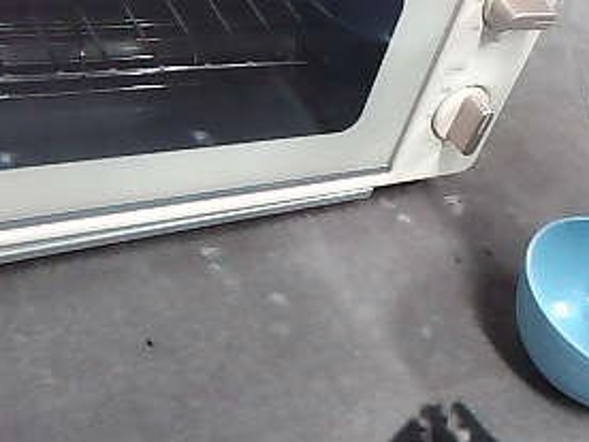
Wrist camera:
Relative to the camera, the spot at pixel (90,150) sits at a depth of forty-four centimetres.
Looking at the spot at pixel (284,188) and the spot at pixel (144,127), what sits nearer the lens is the spot at pixel (144,127).
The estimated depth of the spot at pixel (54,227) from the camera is forty-six centimetres.
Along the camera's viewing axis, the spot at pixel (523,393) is fifty centimetres out.
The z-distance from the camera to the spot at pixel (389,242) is fifty-six centimetres.
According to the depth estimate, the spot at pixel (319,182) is fifty-three centimetres from the camera.
